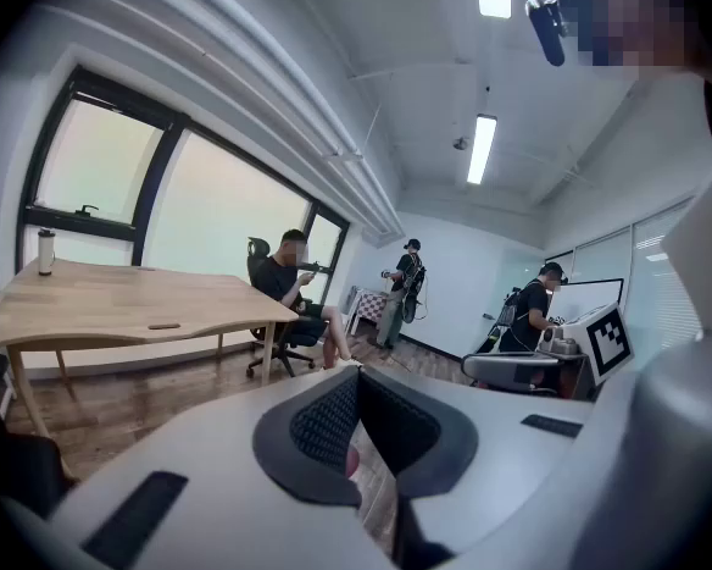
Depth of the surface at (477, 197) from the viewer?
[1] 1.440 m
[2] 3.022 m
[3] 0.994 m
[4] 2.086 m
[2]
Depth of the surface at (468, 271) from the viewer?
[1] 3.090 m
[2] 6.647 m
[1]
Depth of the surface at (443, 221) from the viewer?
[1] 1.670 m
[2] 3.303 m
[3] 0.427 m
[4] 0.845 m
[2]
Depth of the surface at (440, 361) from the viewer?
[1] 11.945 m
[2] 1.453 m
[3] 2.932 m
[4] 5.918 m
[3]
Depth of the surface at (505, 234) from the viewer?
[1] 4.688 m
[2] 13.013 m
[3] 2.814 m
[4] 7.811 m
[3]
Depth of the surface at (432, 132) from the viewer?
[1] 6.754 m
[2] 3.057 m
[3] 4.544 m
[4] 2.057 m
[4]
